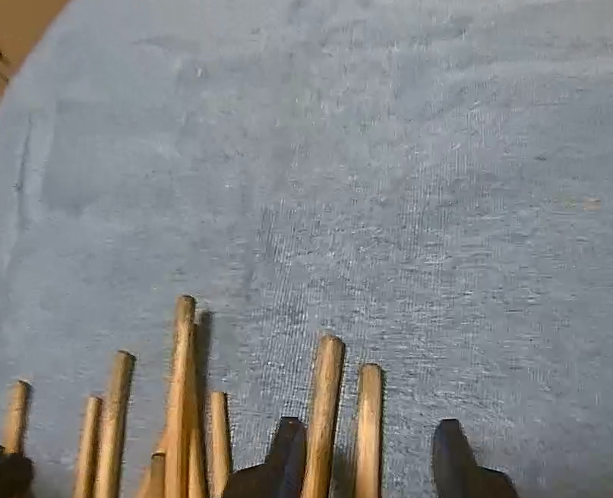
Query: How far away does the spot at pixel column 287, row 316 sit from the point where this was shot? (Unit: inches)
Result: 6.6 in
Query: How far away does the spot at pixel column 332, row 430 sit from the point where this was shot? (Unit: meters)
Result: 0.144 m
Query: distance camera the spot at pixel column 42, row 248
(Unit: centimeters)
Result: 23.0 cm
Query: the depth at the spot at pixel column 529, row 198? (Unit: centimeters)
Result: 16.1 cm
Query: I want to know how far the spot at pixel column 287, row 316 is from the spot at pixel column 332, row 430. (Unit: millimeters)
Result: 45 mm
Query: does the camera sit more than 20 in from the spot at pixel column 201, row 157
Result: no
